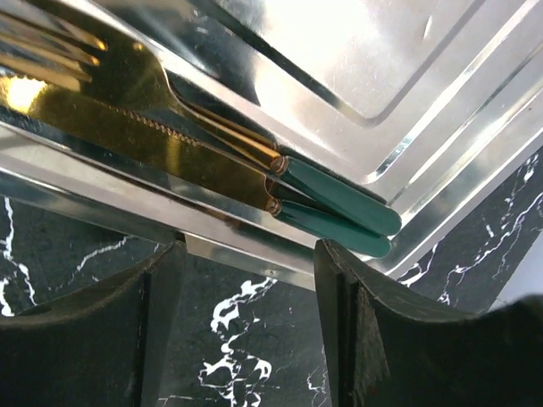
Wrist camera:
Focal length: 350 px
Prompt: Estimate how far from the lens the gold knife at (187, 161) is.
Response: About 136 mm

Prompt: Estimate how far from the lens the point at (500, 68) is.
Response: About 166 mm

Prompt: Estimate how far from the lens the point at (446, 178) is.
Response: About 196 mm

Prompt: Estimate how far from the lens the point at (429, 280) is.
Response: About 255 mm

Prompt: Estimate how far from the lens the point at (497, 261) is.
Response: About 272 mm

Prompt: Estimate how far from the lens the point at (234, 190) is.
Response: About 150 mm

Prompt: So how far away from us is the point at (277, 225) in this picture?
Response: About 170 mm

